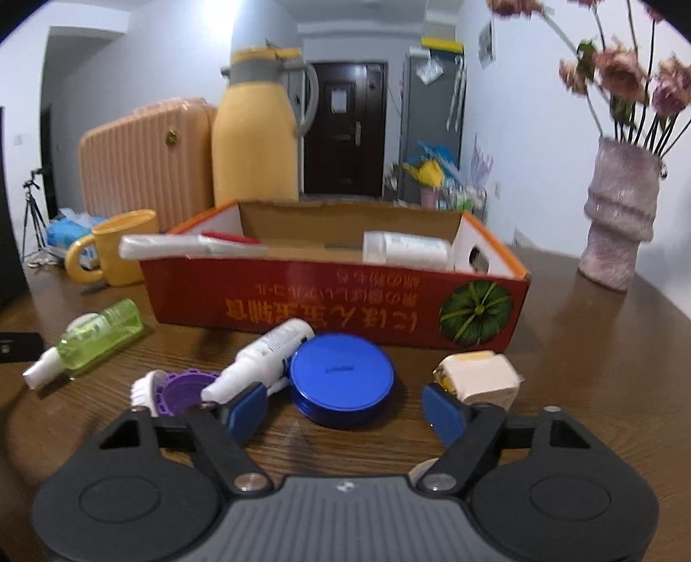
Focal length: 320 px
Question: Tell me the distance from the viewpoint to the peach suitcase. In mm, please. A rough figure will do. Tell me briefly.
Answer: The peach suitcase is at a depth of 415 mm.

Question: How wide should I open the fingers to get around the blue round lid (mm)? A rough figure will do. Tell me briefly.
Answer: Edge to edge, the blue round lid spans 65 mm.

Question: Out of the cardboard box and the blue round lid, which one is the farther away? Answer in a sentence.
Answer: Comparing the blue round lid and the cardboard box, the more distant object is the cardboard box.

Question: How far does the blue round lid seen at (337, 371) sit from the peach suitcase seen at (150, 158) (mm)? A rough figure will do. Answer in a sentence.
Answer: As the crow flies, the peach suitcase seen at (150, 158) to the blue round lid seen at (337, 371) is 484 mm.

